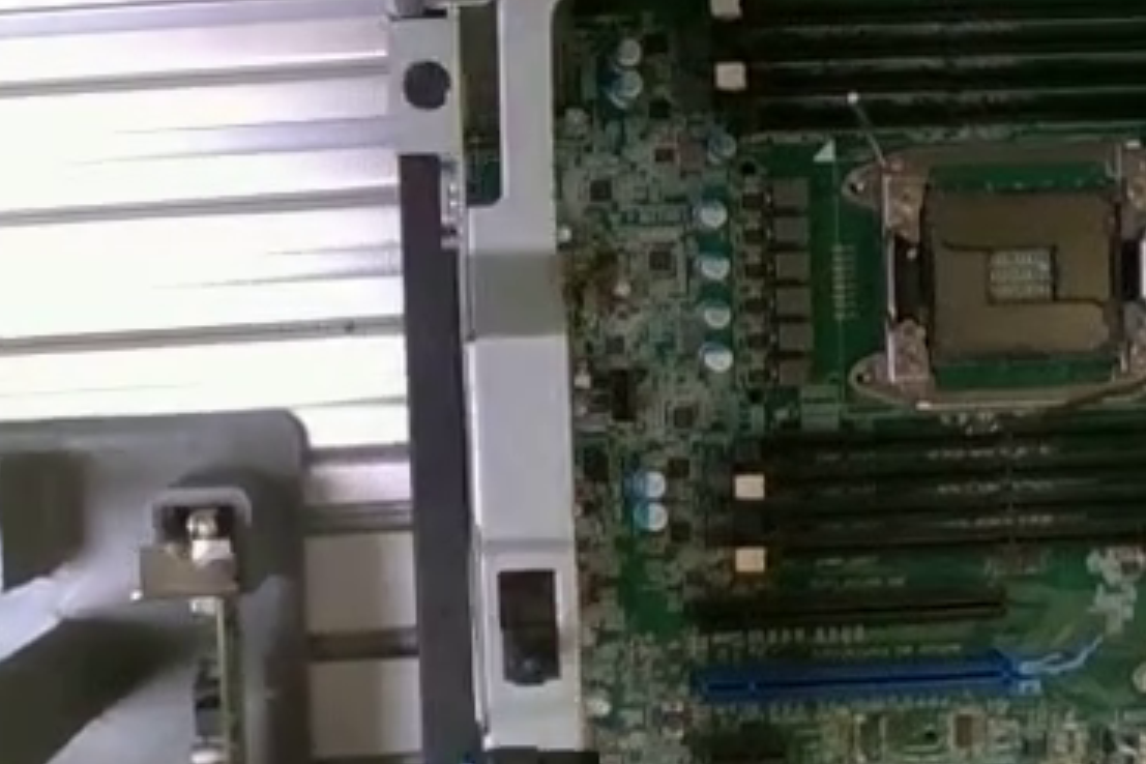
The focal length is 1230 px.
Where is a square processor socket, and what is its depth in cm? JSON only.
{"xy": [1020, 246], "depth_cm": 35.6}
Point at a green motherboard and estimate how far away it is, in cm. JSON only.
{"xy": [1014, 389], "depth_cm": 35.7}
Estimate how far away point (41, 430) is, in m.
0.379
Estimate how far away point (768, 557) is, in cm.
34.9
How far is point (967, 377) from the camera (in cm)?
35.7
